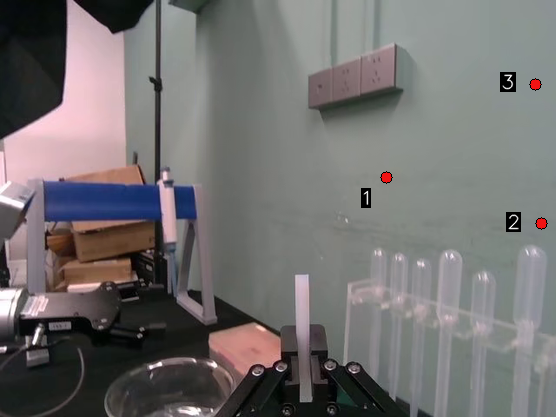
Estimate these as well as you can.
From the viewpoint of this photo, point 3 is 54 centimeters away.
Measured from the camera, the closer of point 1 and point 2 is point 2.
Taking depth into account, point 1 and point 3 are 31 centimeters apart.
